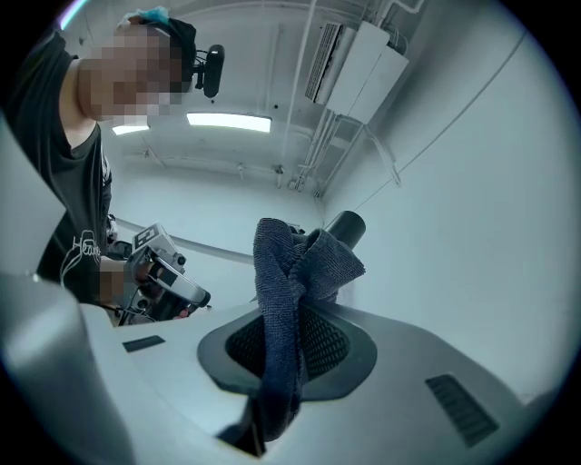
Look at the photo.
Q: Which is the more faraway one, the point at column 368, row 152 or the point at column 272, row 261?
A: point at column 368, row 152
Q: What is the direct line distance between the point at column 283, row 124 and the point at column 221, row 166? Use m. Just the number.
A: 1.7
Q: closest to cam between the point at column 305, row 134 and the point at column 221, row 166?
A: point at column 305, row 134
Q: In this image, which is closer: the point at column 209, row 281 or the point at column 296, row 276?
A: point at column 296, row 276
